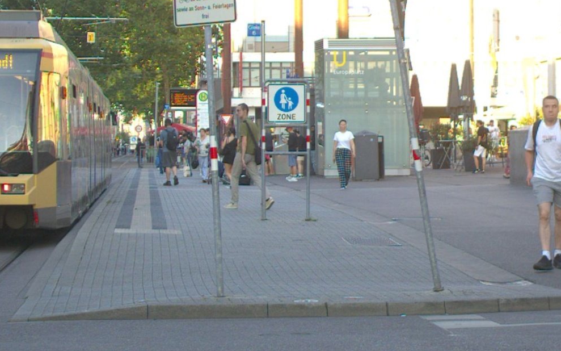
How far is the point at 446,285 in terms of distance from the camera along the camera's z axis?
62.5ft

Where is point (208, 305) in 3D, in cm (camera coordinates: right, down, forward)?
(-60, 108, 1622)

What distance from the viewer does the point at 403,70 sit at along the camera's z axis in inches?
2492

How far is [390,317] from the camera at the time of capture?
1625 cm

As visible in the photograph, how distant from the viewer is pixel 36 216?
27.5 m

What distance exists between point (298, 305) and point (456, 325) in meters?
1.47

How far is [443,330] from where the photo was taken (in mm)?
15042

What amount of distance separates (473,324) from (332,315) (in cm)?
131

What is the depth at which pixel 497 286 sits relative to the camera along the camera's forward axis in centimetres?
1912

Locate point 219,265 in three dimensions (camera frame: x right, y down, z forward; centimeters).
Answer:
(-67, 97, 2117)

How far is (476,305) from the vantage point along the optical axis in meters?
16.5

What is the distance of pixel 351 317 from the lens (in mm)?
16224

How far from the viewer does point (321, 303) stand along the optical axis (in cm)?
1663

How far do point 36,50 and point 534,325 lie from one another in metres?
13.3

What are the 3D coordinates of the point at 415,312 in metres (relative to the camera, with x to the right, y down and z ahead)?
(1.13, 1.14, 16.35)

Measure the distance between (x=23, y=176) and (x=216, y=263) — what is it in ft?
19.8
